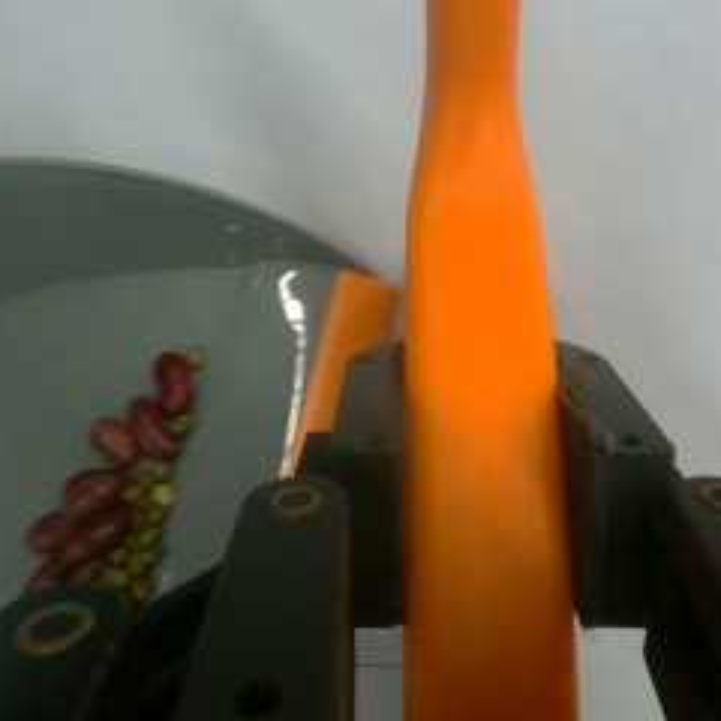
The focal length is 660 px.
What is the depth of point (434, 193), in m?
0.107
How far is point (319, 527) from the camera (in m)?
0.066
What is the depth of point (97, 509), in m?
0.142
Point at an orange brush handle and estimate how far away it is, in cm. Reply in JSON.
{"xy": [488, 542], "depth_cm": 8.3}
